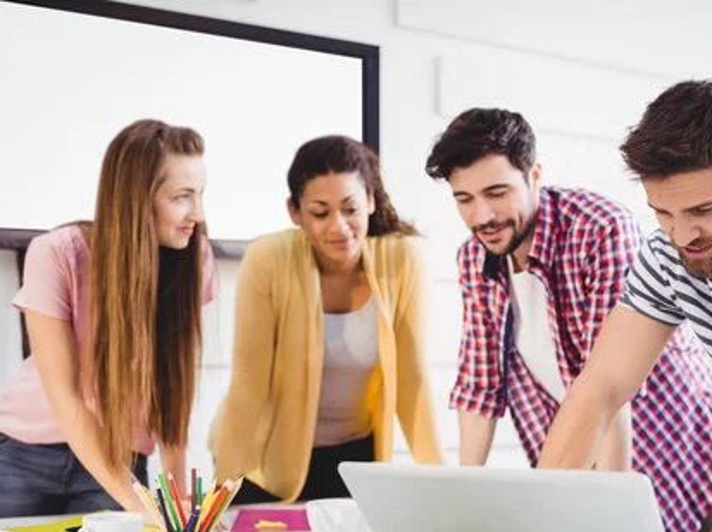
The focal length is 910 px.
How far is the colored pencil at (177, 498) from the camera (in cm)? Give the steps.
Edges: (167, 471), (185, 528)
Real size across the line of sight ≈ 7.7 cm
Size in pixels = sqrt((185 - 167)^2 + (528 - 471)^2) = 60 px
Distance from the camera = focal length * real size / size in pixels = 910 * 7.7 / 60 = 116.8 cm
